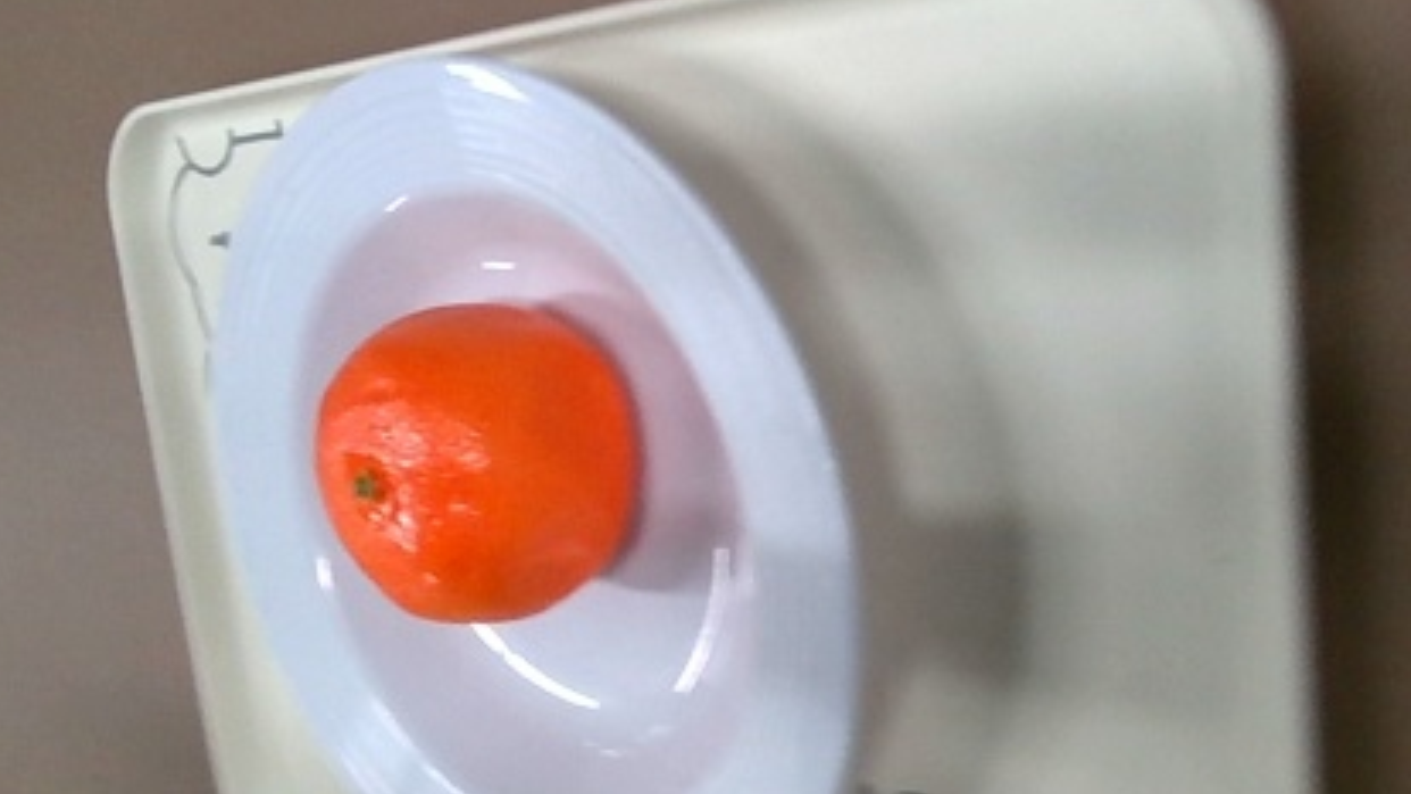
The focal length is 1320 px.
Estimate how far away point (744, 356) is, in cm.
27.9
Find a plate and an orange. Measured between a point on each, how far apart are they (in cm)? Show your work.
Plate: pixel (751, 673), depth ≈ 31.0 cm
Orange: pixel (478, 461), depth ≈ 28.4 cm
Difference in the image plane ≈ 7.7 cm
Depth difference = 31.0 − 28.4 = 2.6 cm
Straight-line distance = √(difference in the image plane² + depth difference²) = √(7.7² + 2.6²) = 8.1 cm
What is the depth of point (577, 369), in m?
0.305
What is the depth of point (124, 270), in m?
0.438
